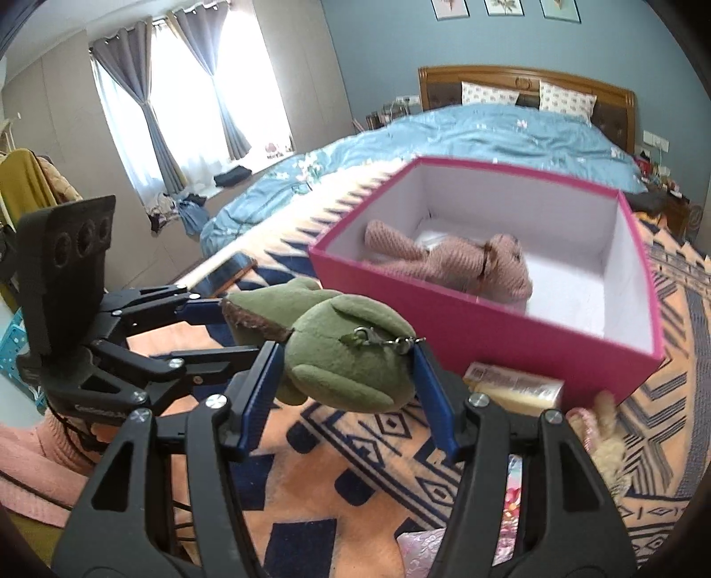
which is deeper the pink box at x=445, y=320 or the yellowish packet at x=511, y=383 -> pink box
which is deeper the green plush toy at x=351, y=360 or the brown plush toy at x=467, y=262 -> brown plush toy
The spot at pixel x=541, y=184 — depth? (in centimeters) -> 25.8
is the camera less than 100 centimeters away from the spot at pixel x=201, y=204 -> No
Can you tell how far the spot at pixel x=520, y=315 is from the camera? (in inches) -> 5.2
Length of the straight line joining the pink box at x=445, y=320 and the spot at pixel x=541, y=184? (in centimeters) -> 24.2
